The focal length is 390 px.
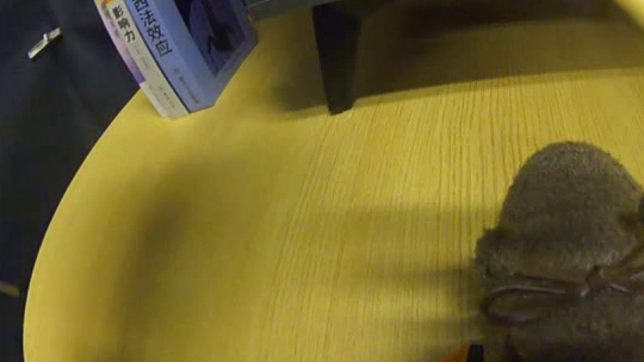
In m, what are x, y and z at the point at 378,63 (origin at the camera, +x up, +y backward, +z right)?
(0.128, -0.359, 0.047)

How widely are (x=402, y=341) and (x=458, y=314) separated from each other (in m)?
0.03

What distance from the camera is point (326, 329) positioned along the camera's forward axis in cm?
20.9

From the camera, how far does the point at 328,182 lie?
10.96 inches

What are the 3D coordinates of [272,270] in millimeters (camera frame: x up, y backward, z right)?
(-64, -249, -36)

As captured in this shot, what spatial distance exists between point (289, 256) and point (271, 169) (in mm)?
92

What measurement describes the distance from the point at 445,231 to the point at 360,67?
0.22 meters

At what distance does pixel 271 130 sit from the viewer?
13.91 inches

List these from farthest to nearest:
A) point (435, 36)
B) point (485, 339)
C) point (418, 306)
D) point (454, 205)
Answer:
point (435, 36) > point (454, 205) > point (418, 306) > point (485, 339)

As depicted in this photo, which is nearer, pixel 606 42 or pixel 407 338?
pixel 407 338

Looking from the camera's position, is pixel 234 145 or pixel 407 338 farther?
pixel 234 145

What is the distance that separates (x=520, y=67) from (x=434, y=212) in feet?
0.58

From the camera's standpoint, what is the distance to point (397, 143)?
0.912ft

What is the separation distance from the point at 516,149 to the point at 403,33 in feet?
0.73

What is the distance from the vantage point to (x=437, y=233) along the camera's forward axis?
0.22 meters

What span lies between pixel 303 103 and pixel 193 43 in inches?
6.67

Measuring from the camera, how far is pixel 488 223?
0.21 metres

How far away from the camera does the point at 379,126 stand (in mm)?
298

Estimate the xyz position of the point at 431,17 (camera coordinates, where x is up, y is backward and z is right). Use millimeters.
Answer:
(214, -398, 106)

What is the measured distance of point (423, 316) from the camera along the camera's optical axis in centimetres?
19.0

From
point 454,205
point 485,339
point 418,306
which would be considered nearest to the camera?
point 485,339

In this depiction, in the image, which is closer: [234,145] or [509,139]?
[509,139]

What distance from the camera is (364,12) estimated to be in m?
0.27
